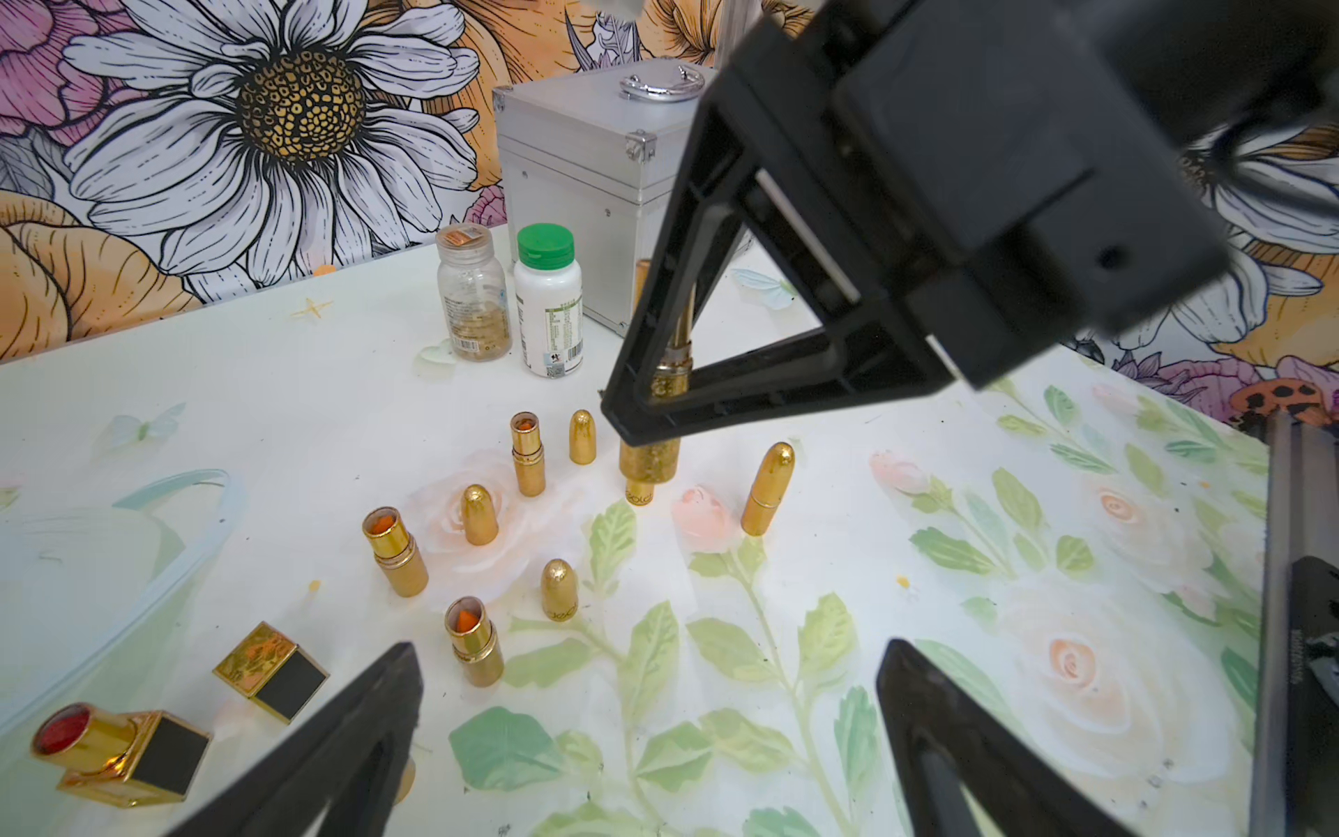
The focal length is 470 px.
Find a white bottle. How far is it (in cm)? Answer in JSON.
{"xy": [546, 274], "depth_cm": 34.1}
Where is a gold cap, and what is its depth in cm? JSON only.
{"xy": [560, 577], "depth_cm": 24.6}
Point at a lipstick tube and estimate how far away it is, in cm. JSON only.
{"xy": [127, 757], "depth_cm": 17.8}
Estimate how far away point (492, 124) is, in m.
0.544
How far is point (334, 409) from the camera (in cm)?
35.7
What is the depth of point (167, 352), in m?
0.379
